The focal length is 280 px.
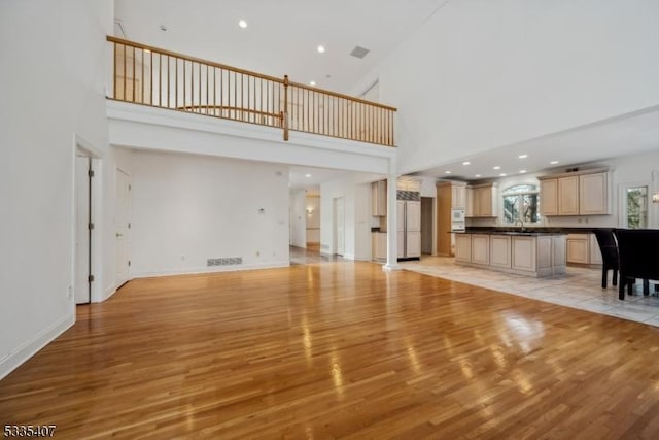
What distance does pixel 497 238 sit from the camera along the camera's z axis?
6.41m

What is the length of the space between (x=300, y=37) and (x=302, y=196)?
22.2 ft

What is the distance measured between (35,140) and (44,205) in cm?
58

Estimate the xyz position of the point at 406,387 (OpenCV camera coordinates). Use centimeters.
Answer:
(53, 115, 189)

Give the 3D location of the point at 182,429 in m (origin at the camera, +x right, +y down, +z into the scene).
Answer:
(-0.80, 1.14, 1.50)

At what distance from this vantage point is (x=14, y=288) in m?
2.17

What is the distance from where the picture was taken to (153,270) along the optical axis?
19.2 ft

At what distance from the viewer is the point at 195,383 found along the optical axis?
1.95 metres

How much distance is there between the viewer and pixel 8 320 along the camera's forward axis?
6.88 feet

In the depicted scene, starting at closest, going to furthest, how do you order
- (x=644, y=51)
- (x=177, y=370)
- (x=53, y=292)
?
(x=177, y=370) < (x=53, y=292) < (x=644, y=51)

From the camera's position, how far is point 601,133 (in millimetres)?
4727

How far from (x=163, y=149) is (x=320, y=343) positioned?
401 centimetres

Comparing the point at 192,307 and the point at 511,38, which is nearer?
the point at 192,307

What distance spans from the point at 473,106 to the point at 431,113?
1.00m

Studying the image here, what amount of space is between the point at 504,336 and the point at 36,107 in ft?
15.9

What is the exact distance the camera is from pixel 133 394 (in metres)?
1.81

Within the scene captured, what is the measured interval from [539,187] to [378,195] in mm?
4804

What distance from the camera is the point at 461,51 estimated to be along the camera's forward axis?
549 centimetres

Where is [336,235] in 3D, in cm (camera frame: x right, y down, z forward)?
(24, 56, 996)

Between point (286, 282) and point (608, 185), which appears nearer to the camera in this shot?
point (286, 282)

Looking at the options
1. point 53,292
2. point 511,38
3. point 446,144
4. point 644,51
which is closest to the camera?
point 53,292

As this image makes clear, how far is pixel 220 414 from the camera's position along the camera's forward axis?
162cm

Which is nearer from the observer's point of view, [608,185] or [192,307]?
[192,307]
